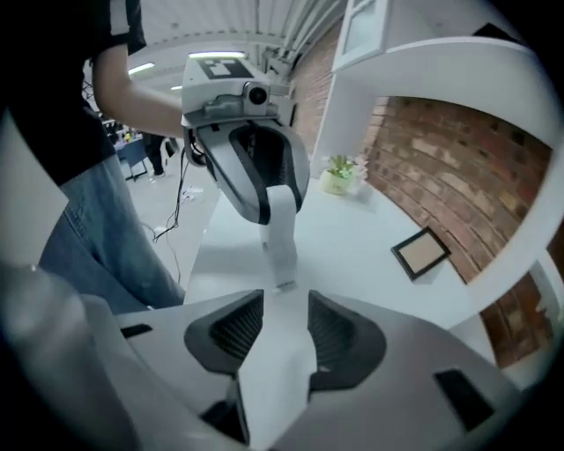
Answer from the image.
Say which is more distant from the camera: pixel column 343, row 167 or pixel column 197, row 240.
Answer:
Pixel column 197, row 240 is deeper.
depth check: pixel column 199, row 300 vs pixel column 224, row 182, which is farther
Answer:
Farther: pixel column 199, row 300
Give the depth of pixel column 214, row 154 relative to the camera.
Answer:
Close to 3.5 inches.
Does pixel column 294, row 290 sit beyond the 6 inches mark from the camera? Yes or no?
Answer:
Yes.
Estimate the camera's range to pixel column 397, row 155.
Answer:
Approximately 17.1 inches.
